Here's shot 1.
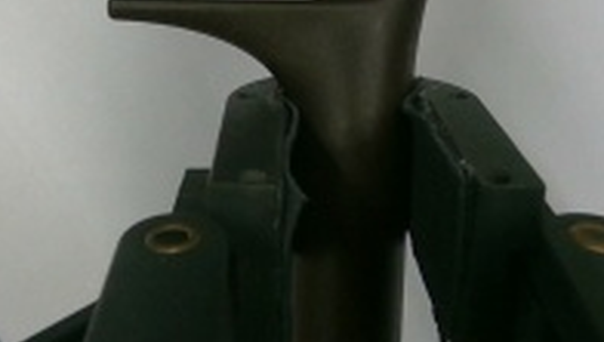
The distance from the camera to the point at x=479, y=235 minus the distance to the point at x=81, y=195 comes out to -9 cm.
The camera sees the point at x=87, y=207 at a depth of 16 cm.
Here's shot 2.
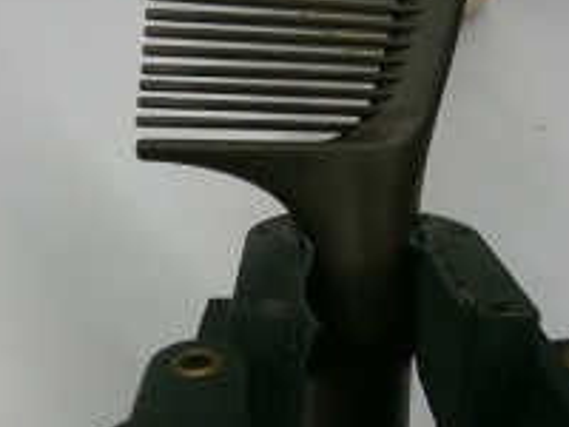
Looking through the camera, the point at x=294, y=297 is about 8 cm away.
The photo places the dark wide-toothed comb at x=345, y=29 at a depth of 9 cm.
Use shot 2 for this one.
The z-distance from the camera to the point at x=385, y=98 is 9 cm.
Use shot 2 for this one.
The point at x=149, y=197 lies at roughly 23 cm from the camera.
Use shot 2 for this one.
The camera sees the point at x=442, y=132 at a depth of 25 cm.
